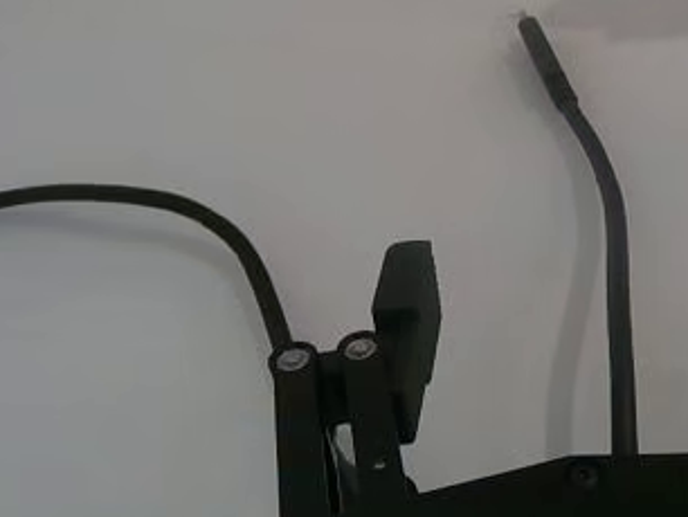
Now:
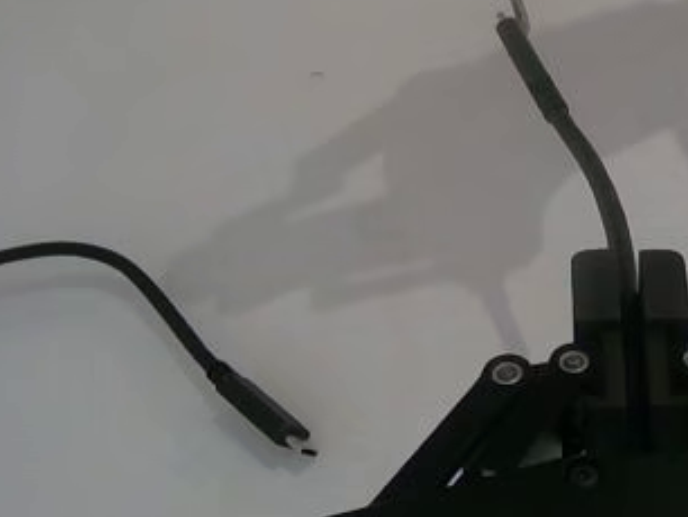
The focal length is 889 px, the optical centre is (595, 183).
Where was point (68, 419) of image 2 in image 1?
[175, 351]
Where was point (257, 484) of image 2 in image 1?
hidden
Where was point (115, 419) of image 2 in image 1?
[228, 363]
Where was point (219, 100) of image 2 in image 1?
[398, 24]
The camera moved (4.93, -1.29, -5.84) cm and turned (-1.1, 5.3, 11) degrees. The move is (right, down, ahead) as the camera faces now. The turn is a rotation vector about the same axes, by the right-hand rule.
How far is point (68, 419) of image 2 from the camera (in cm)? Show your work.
Match in image 1: (175, 351)
Lens distortion: too large to triangulate
Depth by eye: about 31.7 cm
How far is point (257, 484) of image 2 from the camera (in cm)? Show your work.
Match in image 1: hidden, so can't triangulate
Depth by eye: about 28.0 cm
